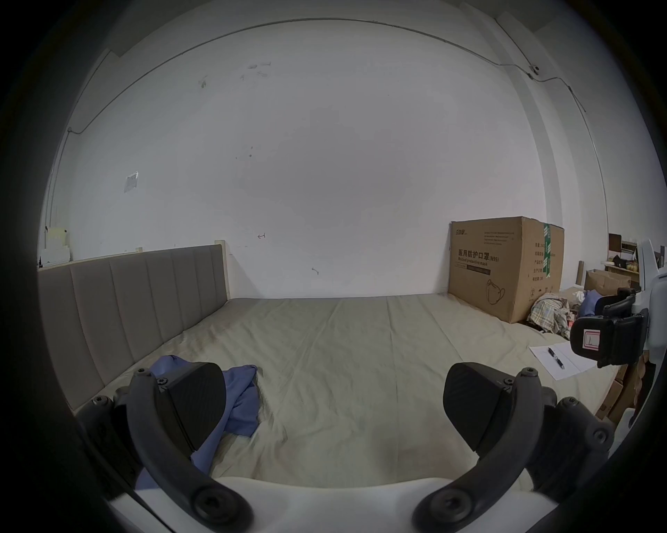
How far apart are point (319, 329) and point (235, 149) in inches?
49.03

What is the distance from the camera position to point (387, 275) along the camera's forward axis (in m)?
1.217

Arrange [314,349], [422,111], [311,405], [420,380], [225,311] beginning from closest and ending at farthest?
[311,405]
[420,380]
[314,349]
[225,311]
[422,111]

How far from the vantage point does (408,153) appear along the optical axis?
1093 millimetres

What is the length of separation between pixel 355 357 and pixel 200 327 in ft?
2.194

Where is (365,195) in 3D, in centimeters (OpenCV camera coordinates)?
(19.3, -44.0, 114.1)

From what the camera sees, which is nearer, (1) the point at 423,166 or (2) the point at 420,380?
(2) the point at 420,380

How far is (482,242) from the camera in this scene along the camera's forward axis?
877 millimetres

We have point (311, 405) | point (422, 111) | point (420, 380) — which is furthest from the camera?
point (422, 111)

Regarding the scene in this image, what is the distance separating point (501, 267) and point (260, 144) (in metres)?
1.567

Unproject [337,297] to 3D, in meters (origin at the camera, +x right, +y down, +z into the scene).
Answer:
(0.025, 0.193, 1.230)

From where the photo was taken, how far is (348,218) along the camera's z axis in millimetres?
1160

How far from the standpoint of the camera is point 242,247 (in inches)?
45.88

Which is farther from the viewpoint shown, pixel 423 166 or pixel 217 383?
pixel 423 166

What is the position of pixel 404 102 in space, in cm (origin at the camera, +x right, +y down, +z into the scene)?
(50.0, -117.3, 102.1)

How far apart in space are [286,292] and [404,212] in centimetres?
89.8

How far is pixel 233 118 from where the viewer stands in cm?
102.9

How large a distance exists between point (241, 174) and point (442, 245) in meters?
1.406

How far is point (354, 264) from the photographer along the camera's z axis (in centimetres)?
120.2

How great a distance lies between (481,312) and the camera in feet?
2.688

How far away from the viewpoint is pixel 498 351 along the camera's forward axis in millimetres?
473

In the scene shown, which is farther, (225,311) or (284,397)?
(225,311)

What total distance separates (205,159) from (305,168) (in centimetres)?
75.1
